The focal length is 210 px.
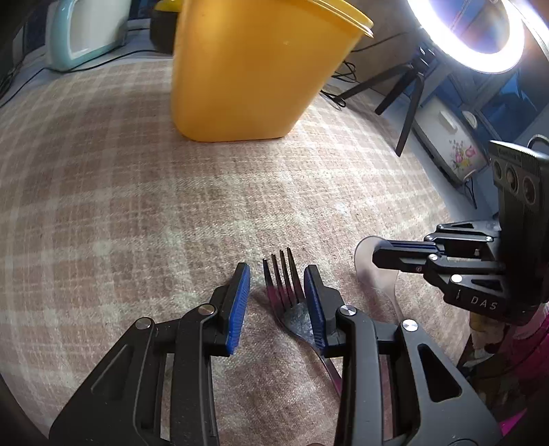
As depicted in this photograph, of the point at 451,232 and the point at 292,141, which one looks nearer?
the point at 451,232

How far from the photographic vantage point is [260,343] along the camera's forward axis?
109mm

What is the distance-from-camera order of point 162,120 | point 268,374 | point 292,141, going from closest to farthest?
point 268,374 → point 162,120 → point 292,141

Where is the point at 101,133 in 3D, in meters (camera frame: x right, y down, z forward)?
(-0.149, -0.071, 0.125)

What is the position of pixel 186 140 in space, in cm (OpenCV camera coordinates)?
(-7.3, -6.4, 15.7)

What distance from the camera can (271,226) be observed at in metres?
0.150

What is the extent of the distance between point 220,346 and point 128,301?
0.068 meters

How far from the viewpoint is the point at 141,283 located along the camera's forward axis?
0.098 meters

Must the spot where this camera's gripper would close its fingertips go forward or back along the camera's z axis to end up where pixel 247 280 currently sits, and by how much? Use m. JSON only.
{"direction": "back", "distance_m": 0.020}

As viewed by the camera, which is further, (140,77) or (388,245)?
(140,77)

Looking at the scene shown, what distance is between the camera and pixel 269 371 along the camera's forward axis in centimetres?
10.1

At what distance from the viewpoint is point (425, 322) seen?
166 millimetres

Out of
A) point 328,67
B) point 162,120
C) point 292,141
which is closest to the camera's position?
point 328,67

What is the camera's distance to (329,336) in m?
0.064

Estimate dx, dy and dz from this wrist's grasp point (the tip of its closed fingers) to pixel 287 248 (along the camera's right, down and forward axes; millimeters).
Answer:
(9, -13, 15)

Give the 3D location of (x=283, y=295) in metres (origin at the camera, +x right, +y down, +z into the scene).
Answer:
(0.005, 0.049, 0.126)

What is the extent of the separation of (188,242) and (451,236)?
0.661 feet

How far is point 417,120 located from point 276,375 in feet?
2.188

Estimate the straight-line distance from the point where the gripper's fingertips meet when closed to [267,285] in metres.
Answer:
0.010

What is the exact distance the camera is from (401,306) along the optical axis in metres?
0.163

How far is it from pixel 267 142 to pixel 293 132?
0.043 meters

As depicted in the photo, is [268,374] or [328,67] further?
[328,67]

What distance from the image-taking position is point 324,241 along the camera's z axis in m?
0.162

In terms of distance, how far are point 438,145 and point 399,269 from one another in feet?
1.603

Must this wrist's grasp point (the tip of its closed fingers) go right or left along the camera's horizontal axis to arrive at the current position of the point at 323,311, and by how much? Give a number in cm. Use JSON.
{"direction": "right", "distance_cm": 1.9}

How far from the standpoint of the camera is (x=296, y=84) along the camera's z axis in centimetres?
13.6

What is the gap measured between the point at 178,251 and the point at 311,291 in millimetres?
79
